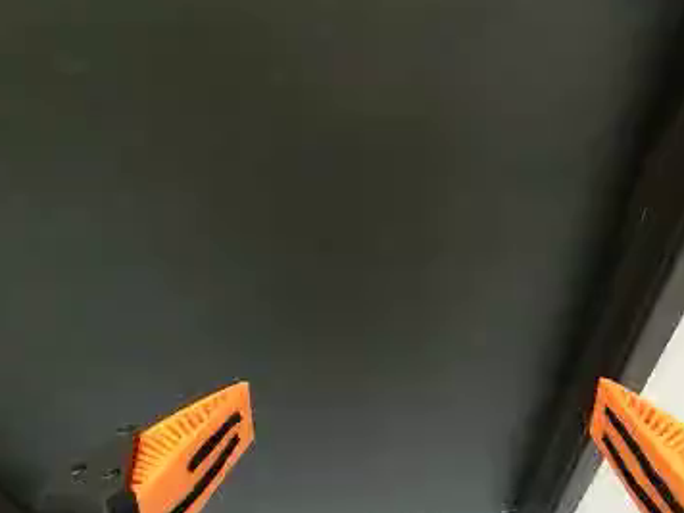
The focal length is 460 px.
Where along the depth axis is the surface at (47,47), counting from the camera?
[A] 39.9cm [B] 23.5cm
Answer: A
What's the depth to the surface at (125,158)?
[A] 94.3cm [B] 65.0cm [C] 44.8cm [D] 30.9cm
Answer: C
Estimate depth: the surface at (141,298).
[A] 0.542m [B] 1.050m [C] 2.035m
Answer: A
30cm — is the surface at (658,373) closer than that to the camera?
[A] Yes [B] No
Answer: B
